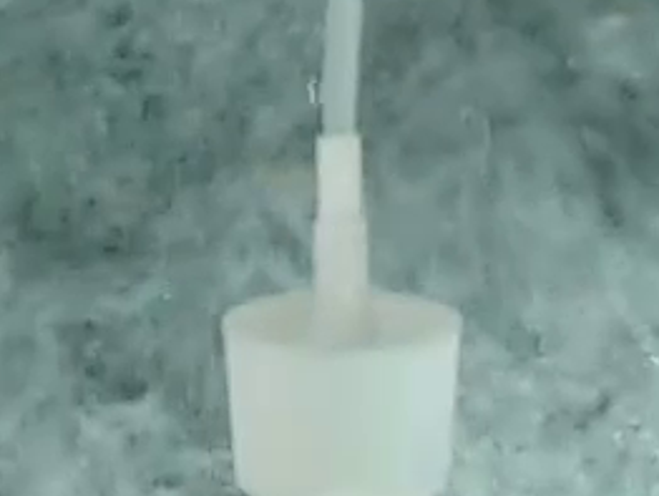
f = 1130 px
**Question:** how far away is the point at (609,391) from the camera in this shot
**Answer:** It's about 174 mm away.

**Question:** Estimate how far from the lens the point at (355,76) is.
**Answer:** Estimated at 162 mm.

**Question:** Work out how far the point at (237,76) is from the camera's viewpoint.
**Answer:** The camera is 168 mm from the point at (237,76).

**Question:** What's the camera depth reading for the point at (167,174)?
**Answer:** Around 175 mm.

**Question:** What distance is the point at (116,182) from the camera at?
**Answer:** Approximately 177 mm.

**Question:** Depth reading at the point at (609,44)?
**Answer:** About 156 mm from the camera.

